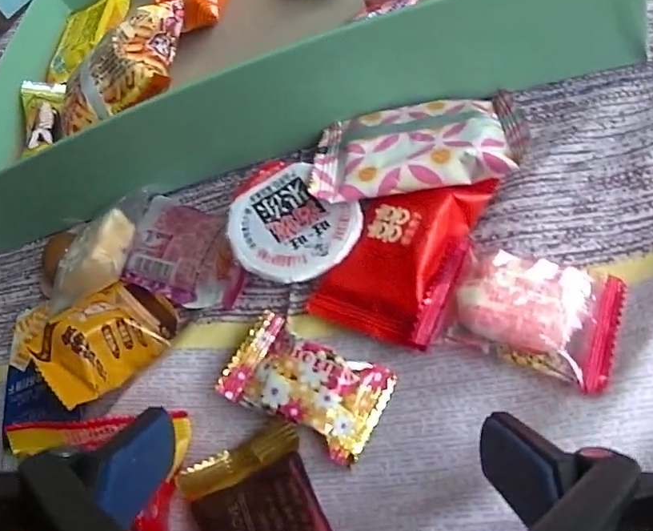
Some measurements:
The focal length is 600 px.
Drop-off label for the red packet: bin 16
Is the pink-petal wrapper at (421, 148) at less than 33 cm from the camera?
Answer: yes
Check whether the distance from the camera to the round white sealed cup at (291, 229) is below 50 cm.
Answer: yes
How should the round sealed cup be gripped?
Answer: Grip it gently by its sides so the lid isn't punctured or the cup crushed.
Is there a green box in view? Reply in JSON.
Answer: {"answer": true}
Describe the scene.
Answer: Many small wrapped snacks in bright packaging are spread over a greyish patterned surface. Behind them is a green open box with a few more snacks inside. Two dark gripper fingers show at the bottom of the view.
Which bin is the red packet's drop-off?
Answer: The red packet goes in bin 16.
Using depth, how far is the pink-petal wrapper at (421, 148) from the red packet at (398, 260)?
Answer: 4.2 cm
